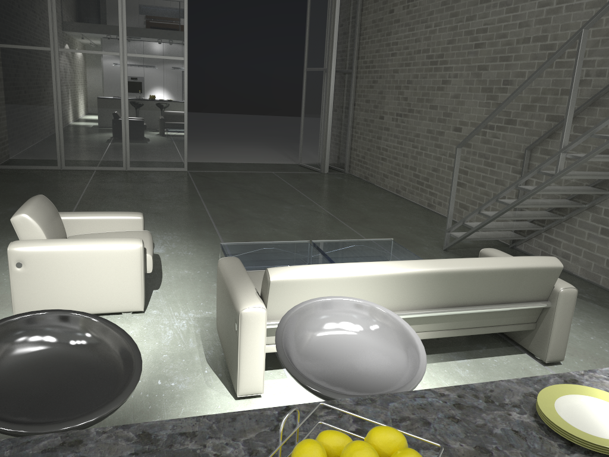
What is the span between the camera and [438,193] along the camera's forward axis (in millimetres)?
7547

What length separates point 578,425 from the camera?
1023mm

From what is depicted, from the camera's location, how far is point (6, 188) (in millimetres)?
7488

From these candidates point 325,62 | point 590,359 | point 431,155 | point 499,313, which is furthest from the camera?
point 325,62

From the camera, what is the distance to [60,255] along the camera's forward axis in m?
3.44

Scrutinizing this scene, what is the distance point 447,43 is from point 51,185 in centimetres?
608

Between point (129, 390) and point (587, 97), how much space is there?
504 cm

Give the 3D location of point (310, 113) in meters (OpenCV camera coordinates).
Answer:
(0.13, -2.38, 10.91)

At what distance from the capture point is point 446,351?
345cm

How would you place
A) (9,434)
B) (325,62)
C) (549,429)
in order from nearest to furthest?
1. (549,429)
2. (9,434)
3. (325,62)

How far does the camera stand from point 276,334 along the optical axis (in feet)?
5.18

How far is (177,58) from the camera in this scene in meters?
9.33

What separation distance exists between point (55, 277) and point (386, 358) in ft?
8.64

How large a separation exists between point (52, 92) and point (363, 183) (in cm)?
560

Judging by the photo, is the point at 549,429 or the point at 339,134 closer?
the point at 549,429

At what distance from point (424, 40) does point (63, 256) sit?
20.6ft

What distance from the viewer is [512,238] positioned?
5.68 m

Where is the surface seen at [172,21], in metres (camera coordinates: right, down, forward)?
(-2.30, -3.59, 9.16)

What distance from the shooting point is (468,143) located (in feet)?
22.4

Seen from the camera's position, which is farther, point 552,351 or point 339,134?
point 339,134

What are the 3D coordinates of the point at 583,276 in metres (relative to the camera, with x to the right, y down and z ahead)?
(2.67, 0.46, 5.05)

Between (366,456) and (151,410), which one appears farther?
(151,410)

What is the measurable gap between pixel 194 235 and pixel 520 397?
16.1 feet
